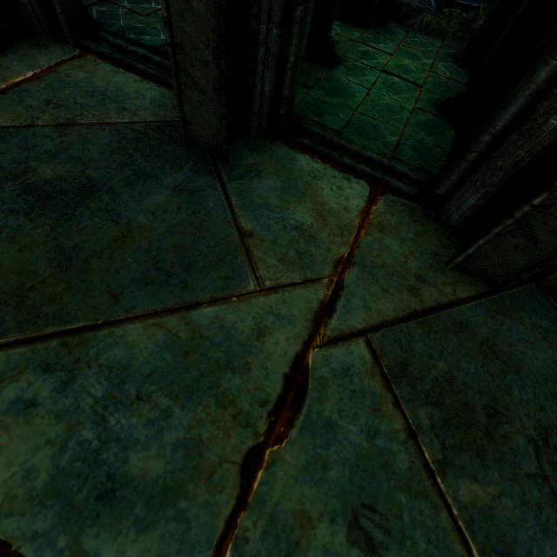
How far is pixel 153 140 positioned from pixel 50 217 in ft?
4.44

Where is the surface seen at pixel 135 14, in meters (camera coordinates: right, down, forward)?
(-2.47, -4.55, 4.80)

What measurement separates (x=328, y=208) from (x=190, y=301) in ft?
5.77

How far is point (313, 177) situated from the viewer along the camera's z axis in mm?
3248

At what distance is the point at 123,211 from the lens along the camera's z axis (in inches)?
103

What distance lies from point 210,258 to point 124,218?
89 cm

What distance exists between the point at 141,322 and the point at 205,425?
0.90 meters

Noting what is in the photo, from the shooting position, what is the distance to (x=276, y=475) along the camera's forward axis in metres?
1.81

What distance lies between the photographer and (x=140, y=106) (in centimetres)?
337

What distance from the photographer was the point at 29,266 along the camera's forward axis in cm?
221

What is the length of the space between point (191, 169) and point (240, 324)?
1.83 meters

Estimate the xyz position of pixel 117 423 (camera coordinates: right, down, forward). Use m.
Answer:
(-1.04, 0.94, 1.81)

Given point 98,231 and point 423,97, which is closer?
point 98,231

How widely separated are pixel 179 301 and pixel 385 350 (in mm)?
1752

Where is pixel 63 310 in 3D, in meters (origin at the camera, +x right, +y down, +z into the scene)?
(-1.62, 0.24, 2.09)

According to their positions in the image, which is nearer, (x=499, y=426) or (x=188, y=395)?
(x=188, y=395)

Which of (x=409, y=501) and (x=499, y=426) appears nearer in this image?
(x=409, y=501)

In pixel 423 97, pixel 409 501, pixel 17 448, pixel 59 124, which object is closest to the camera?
pixel 17 448

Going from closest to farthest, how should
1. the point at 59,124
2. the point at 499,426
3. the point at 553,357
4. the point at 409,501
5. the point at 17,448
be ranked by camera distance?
the point at 17,448, the point at 409,501, the point at 499,426, the point at 553,357, the point at 59,124

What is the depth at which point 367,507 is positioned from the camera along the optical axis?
1.80m

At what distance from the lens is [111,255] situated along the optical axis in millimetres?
2369

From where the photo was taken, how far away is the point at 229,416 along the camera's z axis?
1926 millimetres

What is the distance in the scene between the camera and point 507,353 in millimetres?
2510
